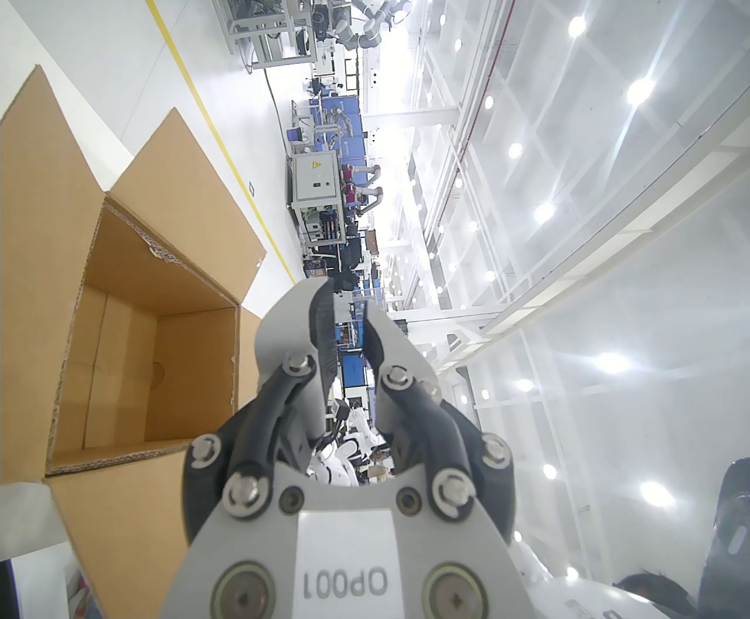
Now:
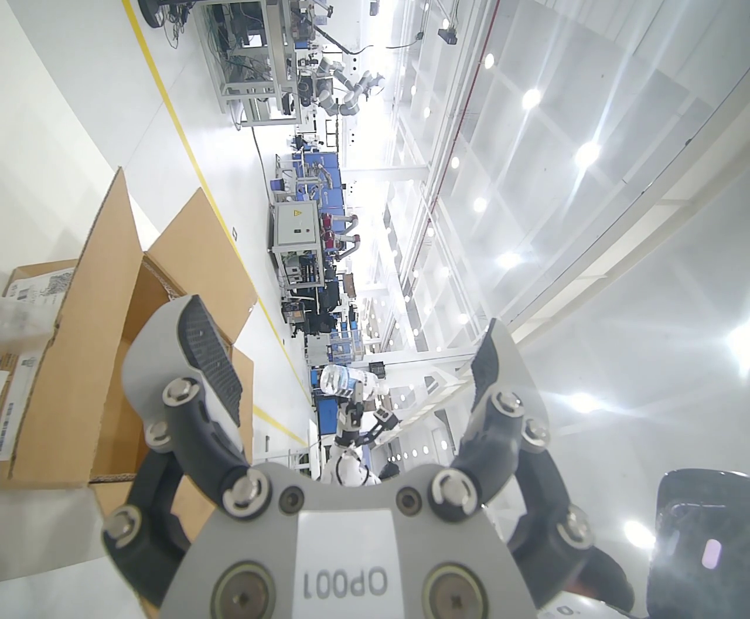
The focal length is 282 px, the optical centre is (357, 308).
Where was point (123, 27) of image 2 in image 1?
out of view
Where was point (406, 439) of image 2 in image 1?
hidden
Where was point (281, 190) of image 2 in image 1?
[298, 140]
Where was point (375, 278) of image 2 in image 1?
[398, 234]
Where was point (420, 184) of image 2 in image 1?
[449, 128]
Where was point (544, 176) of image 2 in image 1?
[590, 116]
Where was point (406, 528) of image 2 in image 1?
on the gripper
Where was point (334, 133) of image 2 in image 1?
[354, 74]
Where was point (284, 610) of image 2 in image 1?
on the gripper
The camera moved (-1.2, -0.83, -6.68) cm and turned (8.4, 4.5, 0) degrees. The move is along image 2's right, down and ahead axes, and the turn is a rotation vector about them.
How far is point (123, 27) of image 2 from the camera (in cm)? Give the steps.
Same point in image 1: out of view, so can't triangulate
Depth by eye ≈ 126.1 cm
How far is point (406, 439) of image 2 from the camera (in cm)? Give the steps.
Same point in image 1: hidden, so can't triangulate
Depth by eye ≈ 767.1 cm
